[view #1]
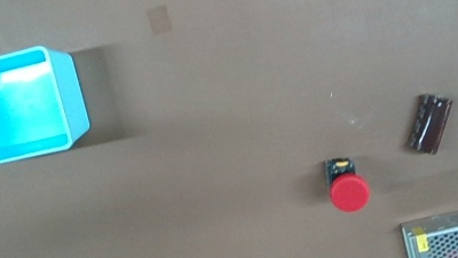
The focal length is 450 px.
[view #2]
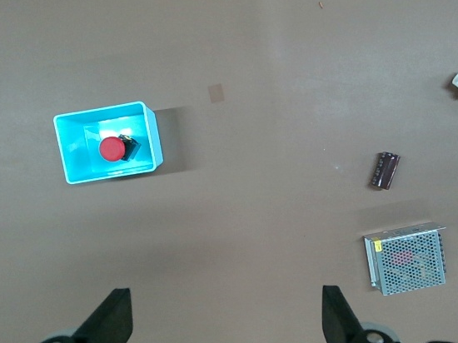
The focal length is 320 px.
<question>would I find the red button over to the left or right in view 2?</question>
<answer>left</answer>
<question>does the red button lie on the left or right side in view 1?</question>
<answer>right</answer>
